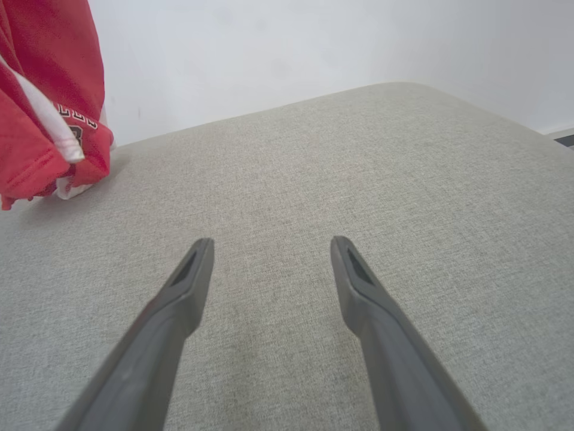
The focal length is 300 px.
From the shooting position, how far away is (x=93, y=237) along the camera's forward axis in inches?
8.97

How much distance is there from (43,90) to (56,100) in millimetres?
11

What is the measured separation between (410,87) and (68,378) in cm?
48.8

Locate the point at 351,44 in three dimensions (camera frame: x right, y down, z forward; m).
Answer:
(0.118, -0.311, 0.555)

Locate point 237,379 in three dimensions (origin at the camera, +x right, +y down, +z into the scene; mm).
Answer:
(-24, 81, 138)

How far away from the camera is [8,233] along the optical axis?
253 millimetres

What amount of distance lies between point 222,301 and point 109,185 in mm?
205

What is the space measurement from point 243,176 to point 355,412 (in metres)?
0.202

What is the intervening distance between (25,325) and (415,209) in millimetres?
269

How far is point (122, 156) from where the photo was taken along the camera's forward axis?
354 millimetres

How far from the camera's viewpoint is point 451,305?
0.153 m

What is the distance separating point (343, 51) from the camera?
22.03 inches

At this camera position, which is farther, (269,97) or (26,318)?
(269,97)

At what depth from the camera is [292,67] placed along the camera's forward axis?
1.837ft

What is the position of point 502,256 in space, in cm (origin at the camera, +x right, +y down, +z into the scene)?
(12.7, 2.4, 17.0)

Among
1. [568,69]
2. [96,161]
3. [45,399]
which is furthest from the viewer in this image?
[568,69]

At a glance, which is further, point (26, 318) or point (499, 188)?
point (499, 188)

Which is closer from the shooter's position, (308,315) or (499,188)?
(308,315)

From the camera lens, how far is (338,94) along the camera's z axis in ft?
1.454

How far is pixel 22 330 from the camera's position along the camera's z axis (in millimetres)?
171

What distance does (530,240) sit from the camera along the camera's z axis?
0.578 ft

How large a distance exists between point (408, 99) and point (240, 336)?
0.360 meters

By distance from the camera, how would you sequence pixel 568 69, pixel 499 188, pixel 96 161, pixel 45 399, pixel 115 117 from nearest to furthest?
1. pixel 45 399
2. pixel 499 188
3. pixel 96 161
4. pixel 115 117
5. pixel 568 69
